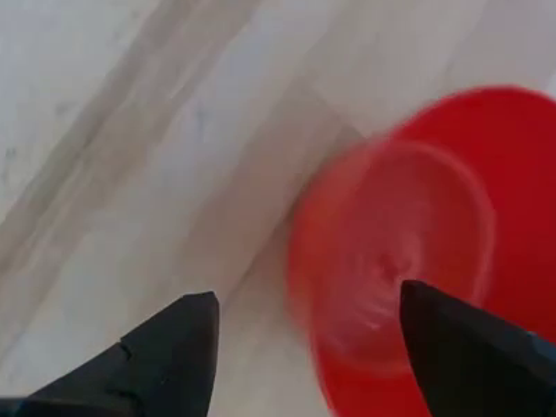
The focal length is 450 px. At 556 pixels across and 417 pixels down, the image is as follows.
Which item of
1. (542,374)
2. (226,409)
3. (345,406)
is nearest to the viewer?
(542,374)

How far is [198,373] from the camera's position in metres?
0.085

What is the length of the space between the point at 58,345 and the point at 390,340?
11.7 cm

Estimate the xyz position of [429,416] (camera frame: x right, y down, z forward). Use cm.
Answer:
(5.2, 7.2, 15.3)

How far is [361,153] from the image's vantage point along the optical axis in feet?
0.484

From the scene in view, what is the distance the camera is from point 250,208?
149 mm

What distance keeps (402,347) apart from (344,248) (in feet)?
0.155

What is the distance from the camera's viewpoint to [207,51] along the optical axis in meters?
0.137

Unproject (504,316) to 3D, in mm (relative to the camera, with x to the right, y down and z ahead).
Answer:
(88, 42, 176)

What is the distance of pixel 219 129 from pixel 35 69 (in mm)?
54

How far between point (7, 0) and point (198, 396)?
11.1cm

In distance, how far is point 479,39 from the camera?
0.176m

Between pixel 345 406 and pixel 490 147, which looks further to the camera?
pixel 490 147

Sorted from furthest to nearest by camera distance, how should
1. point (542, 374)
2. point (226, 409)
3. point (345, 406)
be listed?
point (226, 409)
point (345, 406)
point (542, 374)

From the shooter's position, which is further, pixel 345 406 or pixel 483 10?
pixel 483 10

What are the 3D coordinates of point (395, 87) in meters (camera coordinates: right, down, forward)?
(0.042, -0.043, 0.164)

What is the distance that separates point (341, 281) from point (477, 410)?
0.297ft

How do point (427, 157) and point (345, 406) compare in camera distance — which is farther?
point (427, 157)

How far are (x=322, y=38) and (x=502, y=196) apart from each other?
0.090 m

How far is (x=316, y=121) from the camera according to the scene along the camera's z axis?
154mm

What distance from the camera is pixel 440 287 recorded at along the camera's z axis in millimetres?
181

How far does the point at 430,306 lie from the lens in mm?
90

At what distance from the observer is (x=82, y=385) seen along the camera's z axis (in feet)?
0.194
